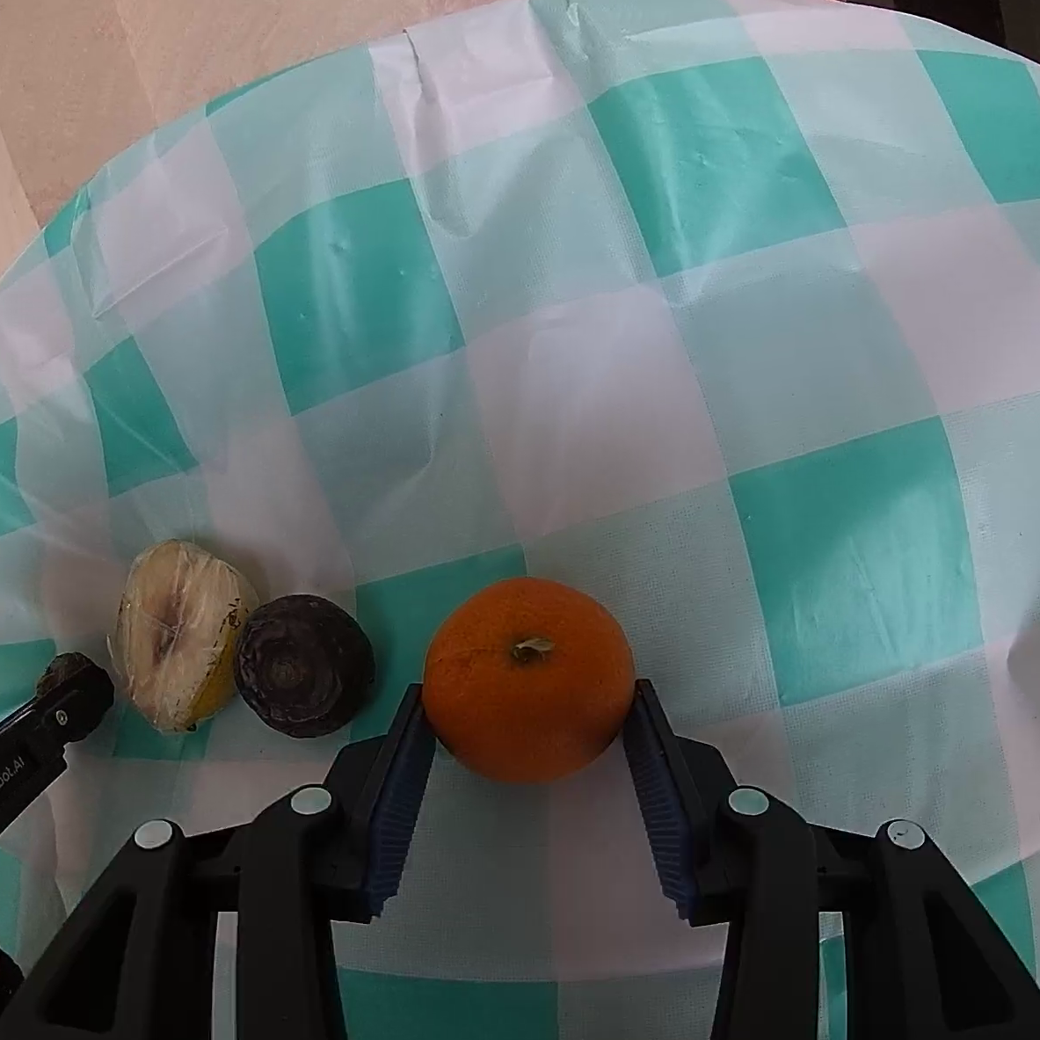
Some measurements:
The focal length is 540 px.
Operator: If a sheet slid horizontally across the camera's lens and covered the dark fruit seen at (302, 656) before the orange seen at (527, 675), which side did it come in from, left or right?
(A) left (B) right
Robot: A
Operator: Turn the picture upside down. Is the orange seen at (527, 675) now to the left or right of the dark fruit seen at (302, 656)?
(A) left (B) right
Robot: A
